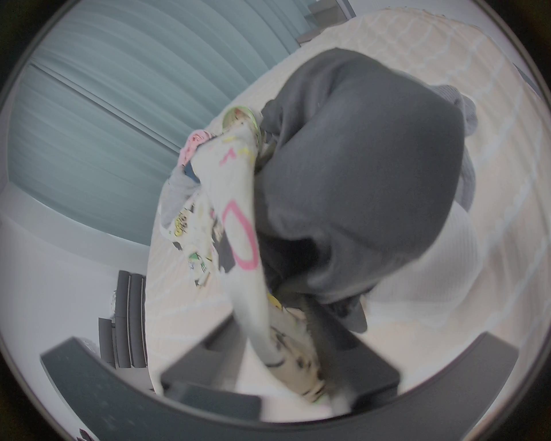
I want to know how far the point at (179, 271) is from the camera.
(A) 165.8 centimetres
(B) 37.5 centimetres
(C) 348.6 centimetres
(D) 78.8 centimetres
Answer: B
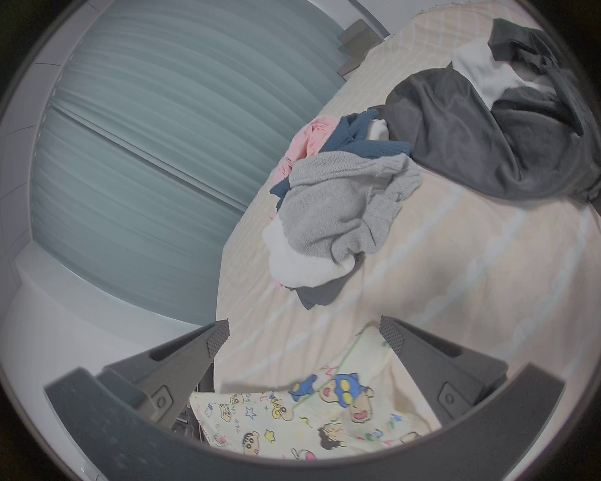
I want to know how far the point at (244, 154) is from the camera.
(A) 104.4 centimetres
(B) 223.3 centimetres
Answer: A
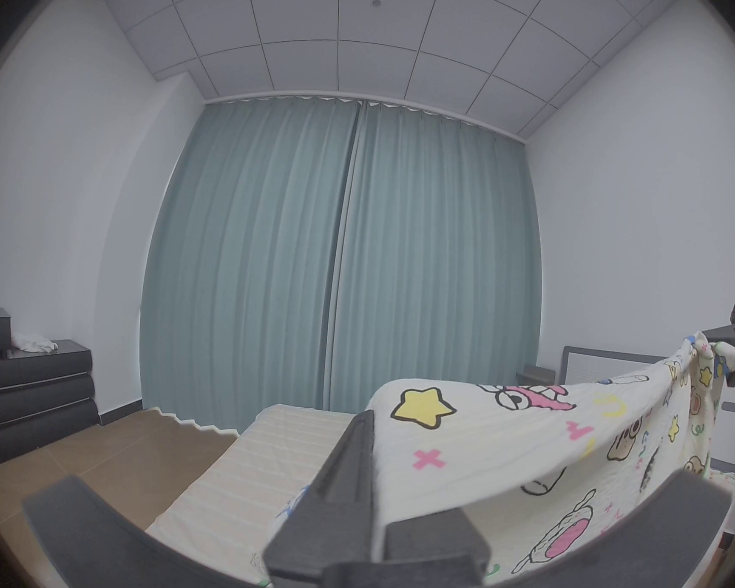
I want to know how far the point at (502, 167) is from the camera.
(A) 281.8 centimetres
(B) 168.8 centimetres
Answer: B
